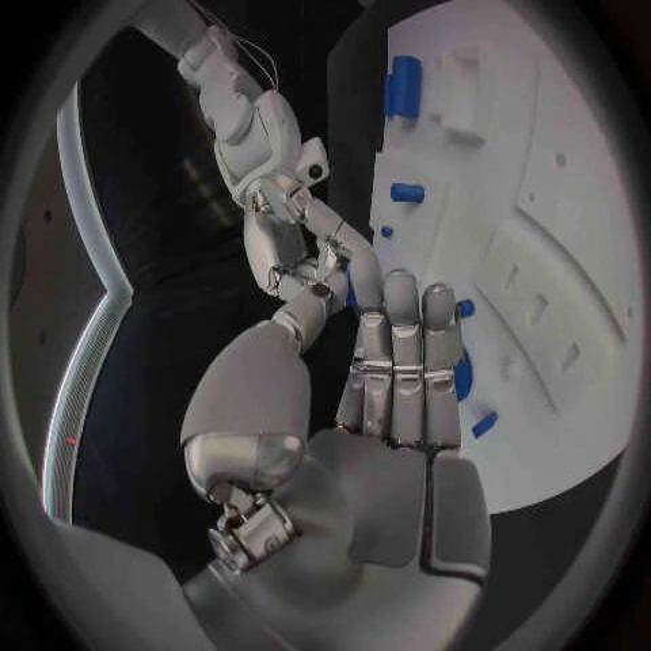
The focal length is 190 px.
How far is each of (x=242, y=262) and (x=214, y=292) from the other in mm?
302

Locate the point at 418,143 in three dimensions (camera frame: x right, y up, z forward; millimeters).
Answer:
(105, 171, 158)

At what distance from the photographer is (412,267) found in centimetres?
21.6

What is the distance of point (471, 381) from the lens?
0.482ft

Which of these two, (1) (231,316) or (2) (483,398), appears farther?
(1) (231,316)

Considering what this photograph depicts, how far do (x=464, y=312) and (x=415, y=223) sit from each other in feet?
0.346

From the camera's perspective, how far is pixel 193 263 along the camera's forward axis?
1.265 metres

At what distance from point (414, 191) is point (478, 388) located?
170 millimetres

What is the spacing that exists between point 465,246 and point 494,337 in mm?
71

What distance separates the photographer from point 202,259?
1.288m

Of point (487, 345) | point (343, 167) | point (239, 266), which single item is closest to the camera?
point (487, 345)

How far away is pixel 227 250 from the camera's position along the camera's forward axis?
4.422 ft

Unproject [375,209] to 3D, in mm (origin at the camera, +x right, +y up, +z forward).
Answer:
(76, 153, 272)

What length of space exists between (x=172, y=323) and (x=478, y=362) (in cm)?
139.6

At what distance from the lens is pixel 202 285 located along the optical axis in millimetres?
1148

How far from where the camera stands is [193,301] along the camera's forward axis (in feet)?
3.448

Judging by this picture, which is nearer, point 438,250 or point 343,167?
point 438,250

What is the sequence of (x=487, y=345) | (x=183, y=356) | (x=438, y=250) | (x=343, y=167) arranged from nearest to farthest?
1. (x=487, y=345)
2. (x=438, y=250)
3. (x=343, y=167)
4. (x=183, y=356)

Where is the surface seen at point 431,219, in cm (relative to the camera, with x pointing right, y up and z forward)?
(10.8, 9.0, 16.3)

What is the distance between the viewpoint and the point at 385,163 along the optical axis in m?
0.216

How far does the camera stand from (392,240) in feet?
0.808

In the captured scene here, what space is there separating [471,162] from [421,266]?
112 mm

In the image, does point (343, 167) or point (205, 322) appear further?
point (205, 322)
